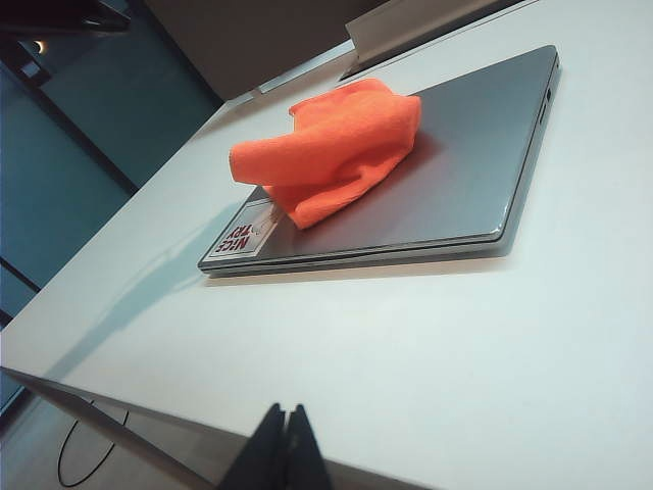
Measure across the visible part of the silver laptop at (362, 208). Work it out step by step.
Actual span ~ 32.3 cm
Edge pixels: (199, 267), (538, 145)
Apparent span = sqrt((538 - 199)**2 + (267 - 145)**2) = 360 px
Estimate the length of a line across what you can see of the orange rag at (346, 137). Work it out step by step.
Actual span ~ 15.1 cm
Edge pixels: (267, 191), (408, 96)
Apparent span = sqrt((408 - 267)**2 + (191 - 96)**2) = 170 px
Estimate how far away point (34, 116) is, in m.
2.374
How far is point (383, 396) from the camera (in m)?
0.249
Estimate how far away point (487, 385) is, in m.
0.222
